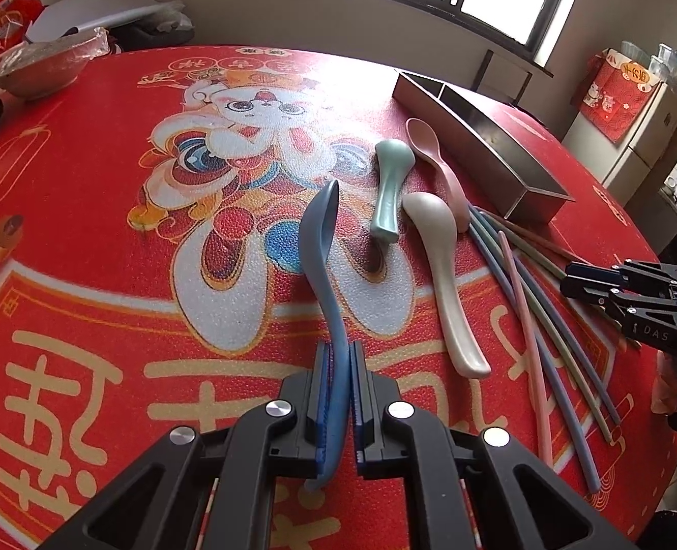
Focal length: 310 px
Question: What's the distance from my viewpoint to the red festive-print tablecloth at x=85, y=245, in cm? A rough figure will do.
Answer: Its depth is about 13 cm.

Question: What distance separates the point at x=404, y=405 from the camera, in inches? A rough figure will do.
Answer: That's 3 in.

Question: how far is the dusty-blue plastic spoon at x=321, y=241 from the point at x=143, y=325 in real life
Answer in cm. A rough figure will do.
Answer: It comes to 9 cm.

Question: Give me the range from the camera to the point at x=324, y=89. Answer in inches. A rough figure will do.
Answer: Roughly 14 in from the viewpoint.

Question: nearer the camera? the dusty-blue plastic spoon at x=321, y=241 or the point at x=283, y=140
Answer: The dusty-blue plastic spoon at x=321, y=241 is the nearer one.

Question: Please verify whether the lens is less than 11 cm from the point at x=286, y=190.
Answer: Nope.

